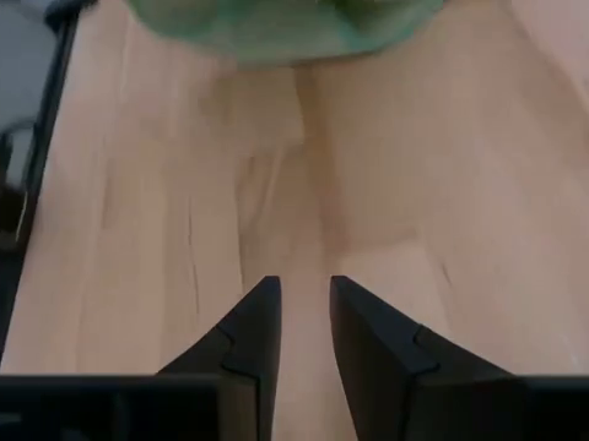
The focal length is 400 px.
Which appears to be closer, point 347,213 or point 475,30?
point 347,213

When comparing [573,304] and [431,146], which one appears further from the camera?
[431,146]

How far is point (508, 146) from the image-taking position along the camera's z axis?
205mm

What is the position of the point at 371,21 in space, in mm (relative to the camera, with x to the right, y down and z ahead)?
(48, -126, 254)

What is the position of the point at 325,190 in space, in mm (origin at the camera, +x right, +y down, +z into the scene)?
(17, -16, 218)

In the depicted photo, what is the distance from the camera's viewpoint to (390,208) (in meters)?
0.20

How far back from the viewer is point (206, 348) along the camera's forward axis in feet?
0.21

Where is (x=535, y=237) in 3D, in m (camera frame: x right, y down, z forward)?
(0.107, 0.007, 0.181)

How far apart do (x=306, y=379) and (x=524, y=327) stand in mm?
92

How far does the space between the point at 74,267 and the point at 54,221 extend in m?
0.04

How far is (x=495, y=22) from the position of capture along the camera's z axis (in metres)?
0.24

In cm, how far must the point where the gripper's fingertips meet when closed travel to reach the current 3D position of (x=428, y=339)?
4.3

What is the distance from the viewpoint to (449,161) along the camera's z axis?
0.21 metres

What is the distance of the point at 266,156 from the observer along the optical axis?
238 mm

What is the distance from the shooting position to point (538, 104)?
21.2 centimetres

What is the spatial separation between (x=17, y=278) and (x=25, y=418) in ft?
0.83

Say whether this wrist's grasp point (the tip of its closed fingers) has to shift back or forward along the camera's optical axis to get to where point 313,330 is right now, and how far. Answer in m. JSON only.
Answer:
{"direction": "forward", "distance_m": 0.074}

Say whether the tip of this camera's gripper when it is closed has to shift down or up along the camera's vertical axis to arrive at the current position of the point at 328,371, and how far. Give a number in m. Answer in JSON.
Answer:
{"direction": "down", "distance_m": 0.047}

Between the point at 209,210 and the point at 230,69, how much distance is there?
115mm

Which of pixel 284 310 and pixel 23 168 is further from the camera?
pixel 23 168

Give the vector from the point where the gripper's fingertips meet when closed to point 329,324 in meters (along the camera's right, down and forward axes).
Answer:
(0.011, 0.029, 0.074)

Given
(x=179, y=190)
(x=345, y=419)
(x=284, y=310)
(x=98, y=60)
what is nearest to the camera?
(x=345, y=419)

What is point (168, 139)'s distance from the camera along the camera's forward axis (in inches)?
10.41

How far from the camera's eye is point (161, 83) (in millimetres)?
293

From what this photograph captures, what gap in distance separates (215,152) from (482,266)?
163 mm

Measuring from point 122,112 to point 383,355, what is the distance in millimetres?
282

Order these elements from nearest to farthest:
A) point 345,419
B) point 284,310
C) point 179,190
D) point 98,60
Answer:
point 345,419 < point 284,310 < point 179,190 < point 98,60
